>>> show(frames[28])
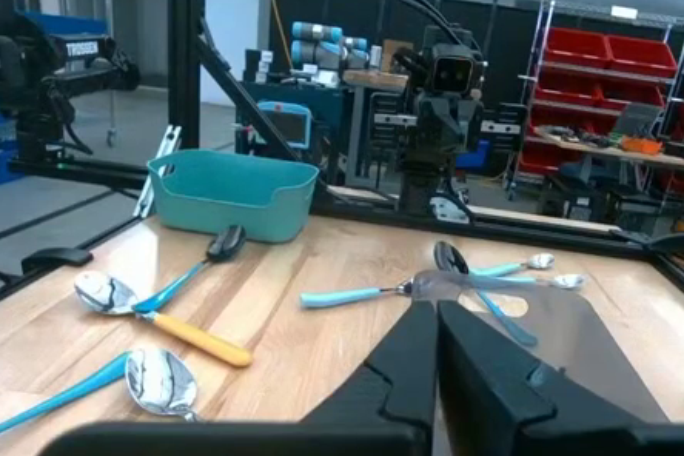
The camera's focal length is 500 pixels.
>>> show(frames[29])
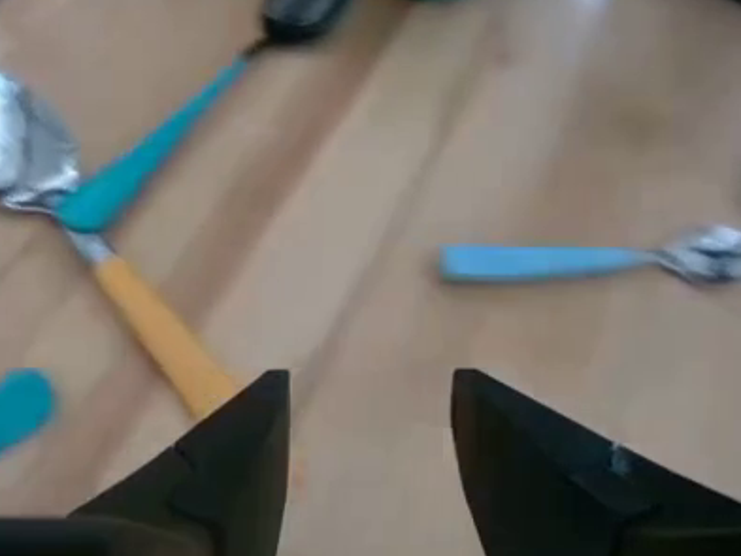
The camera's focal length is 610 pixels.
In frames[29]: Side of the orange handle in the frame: left.
